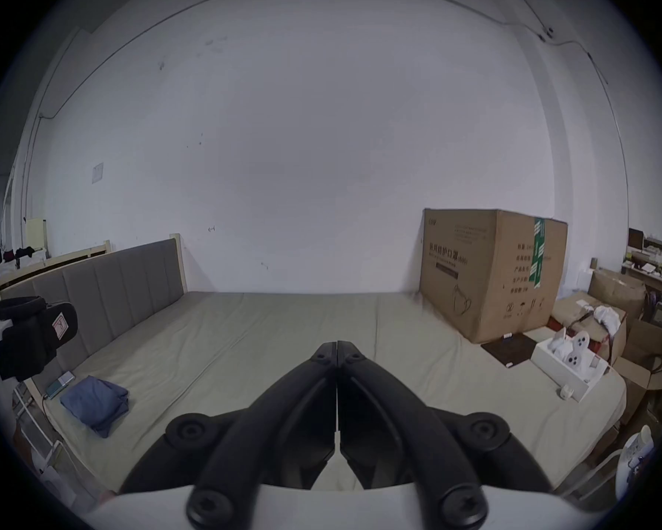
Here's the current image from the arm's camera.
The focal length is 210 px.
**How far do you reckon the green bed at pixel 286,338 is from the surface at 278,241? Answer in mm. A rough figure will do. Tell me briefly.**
Roughly 586 mm.

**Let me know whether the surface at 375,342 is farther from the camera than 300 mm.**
yes

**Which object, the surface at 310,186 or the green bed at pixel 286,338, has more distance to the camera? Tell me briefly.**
The surface at 310,186 is further.

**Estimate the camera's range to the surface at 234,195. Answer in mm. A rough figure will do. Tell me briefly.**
Roughly 1087 mm from the viewpoint.

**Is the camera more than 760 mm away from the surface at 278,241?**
yes

